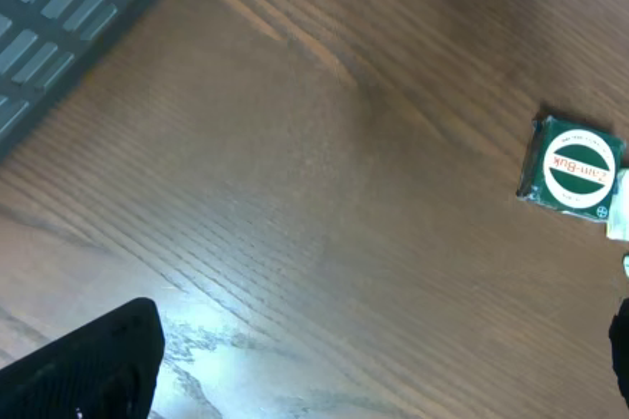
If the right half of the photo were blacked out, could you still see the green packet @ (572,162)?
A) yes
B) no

B)

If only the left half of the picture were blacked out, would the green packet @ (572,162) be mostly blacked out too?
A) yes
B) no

B)

